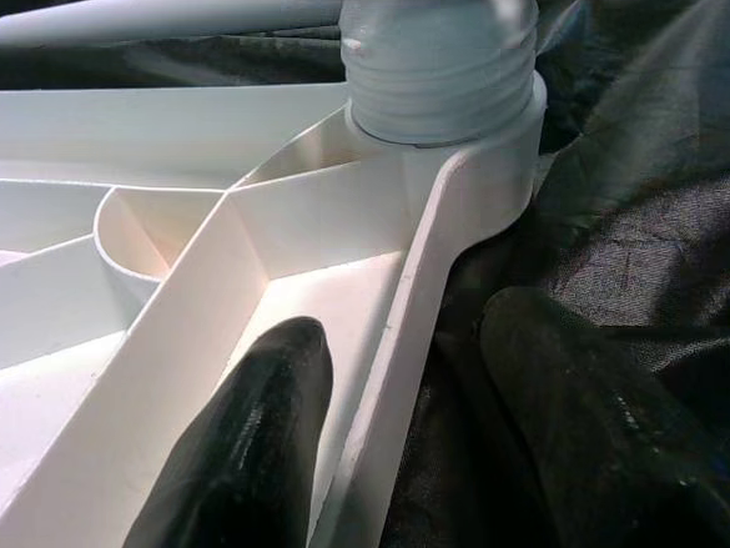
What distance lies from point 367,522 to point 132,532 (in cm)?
3.6

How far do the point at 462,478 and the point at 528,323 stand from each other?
3.3cm

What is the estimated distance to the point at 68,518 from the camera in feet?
0.309

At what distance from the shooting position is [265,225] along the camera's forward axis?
0.514 ft

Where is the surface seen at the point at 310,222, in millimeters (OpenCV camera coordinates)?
(-17, -16, 156)

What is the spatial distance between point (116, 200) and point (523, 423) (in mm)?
135

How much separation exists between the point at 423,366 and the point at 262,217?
7.5cm

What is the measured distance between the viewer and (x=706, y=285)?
112 millimetres

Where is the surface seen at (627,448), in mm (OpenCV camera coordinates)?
(31, 21, 59)

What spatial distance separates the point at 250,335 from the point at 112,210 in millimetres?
57

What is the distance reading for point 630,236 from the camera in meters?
0.129

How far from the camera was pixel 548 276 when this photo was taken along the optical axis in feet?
0.426

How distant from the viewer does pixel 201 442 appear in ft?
0.206

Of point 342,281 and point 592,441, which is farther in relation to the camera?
point 342,281

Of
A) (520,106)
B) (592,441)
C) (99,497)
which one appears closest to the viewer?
(592,441)

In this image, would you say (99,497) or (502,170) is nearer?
(99,497)

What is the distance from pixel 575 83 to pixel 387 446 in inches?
6.04

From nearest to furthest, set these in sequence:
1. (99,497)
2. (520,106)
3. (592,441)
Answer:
(592,441) < (99,497) < (520,106)

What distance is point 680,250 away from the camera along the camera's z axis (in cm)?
12.0

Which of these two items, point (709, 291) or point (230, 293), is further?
point (230, 293)

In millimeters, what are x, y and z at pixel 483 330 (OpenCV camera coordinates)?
(25, 12, 107)

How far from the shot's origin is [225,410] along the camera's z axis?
67 millimetres

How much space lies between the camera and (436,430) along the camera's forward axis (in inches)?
4.13
